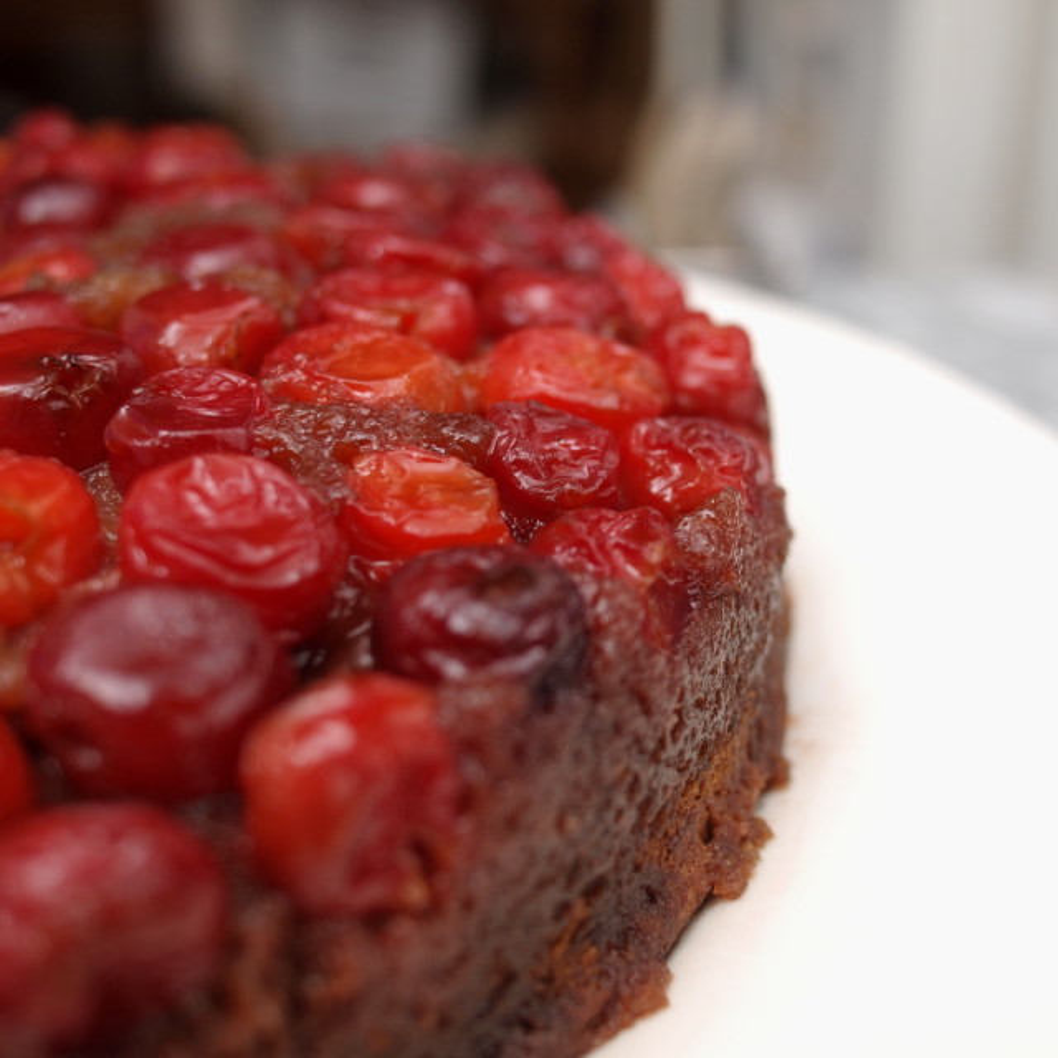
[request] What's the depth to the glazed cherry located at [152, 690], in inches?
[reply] 4.9 inches
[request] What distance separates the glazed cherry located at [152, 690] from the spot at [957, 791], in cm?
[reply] 7.4 centimeters
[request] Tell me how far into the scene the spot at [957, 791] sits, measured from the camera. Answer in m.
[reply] 0.166 meters
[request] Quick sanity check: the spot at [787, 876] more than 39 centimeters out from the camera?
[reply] no
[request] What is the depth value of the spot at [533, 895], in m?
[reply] 0.139 meters
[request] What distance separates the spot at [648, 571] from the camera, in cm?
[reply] 14.9 centimeters
